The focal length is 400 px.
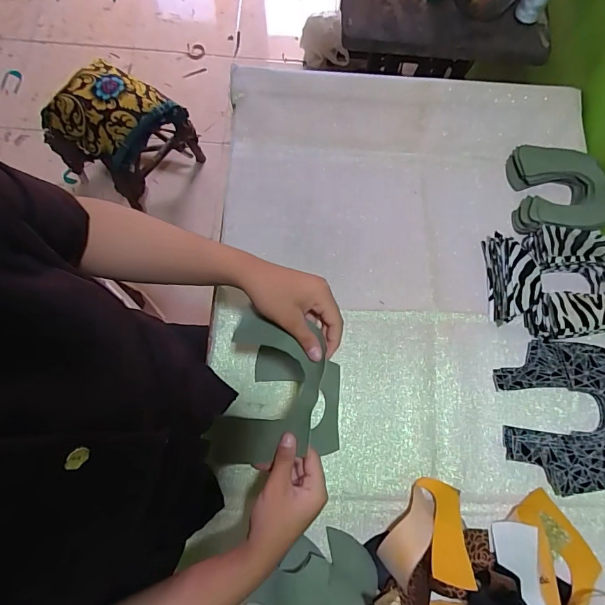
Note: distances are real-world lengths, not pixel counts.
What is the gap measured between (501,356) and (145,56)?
1826 mm

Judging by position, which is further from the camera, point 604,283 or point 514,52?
point 514,52

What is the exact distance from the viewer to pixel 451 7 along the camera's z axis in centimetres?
75.3

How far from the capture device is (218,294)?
1.965 ft

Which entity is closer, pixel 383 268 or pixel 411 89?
pixel 383 268

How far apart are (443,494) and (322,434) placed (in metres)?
0.17

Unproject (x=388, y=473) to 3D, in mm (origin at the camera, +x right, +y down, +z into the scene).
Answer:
(116, 231, 536)

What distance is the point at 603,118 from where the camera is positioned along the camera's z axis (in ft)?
2.17

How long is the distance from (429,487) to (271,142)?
57.9cm

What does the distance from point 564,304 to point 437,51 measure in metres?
0.54

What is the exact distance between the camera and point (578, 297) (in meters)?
0.56

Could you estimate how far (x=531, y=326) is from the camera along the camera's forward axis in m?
0.58

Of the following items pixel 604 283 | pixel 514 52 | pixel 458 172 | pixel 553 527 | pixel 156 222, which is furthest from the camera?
pixel 514 52

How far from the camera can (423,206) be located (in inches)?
25.73

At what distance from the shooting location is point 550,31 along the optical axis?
29.74 inches

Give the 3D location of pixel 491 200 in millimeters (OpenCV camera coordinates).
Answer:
(310, -168, 652)

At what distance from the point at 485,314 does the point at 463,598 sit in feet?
1.21

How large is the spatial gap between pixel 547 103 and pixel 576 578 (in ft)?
2.37

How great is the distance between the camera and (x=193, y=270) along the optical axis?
407 millimetres

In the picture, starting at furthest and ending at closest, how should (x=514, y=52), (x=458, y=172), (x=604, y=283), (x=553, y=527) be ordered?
1. (x=514, y=52)
2. (x=458, y=172)
3. (x=604, y=283)
4. (x=553, y=527)

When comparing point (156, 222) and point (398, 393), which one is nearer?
point (156, 222)

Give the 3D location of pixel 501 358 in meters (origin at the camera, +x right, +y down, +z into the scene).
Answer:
(0.290, 0.082, 0.577)

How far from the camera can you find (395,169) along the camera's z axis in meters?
0.67
